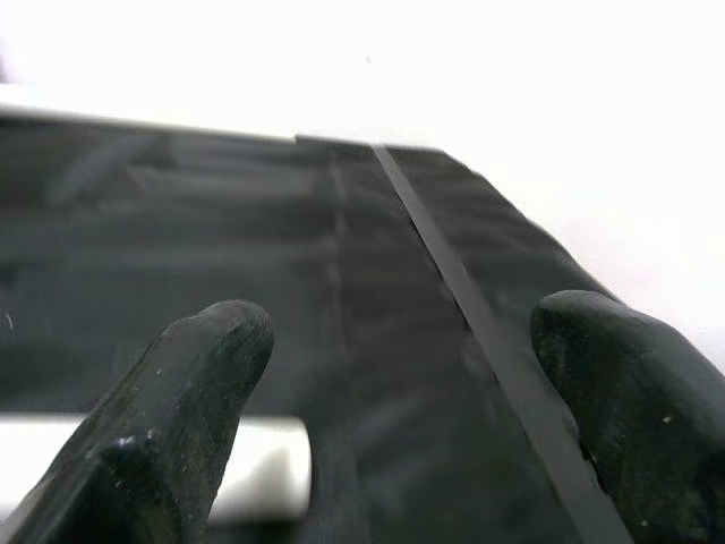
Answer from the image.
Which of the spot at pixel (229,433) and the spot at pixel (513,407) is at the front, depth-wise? The spot at pixel (229,433)
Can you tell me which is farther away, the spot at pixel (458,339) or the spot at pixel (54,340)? The spot at pixel (458,339)
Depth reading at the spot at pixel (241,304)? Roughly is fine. Roughly 0.09 meters
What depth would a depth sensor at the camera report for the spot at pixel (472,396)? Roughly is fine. Roughly 0.18 meters
